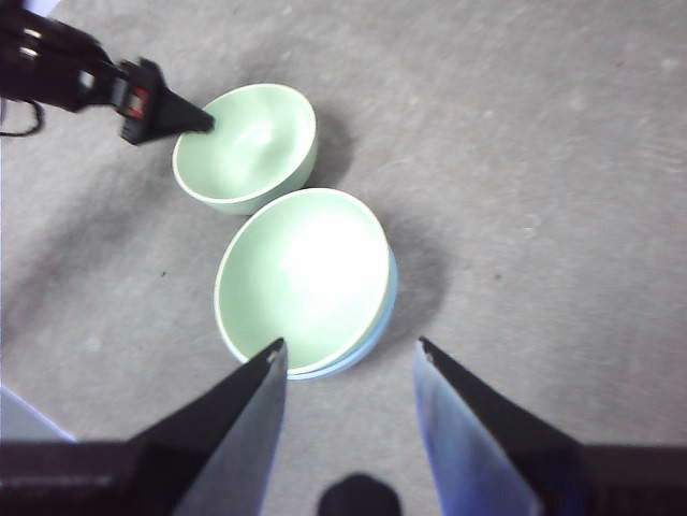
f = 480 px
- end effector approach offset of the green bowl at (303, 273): 254 millimeters
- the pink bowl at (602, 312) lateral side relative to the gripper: not in view
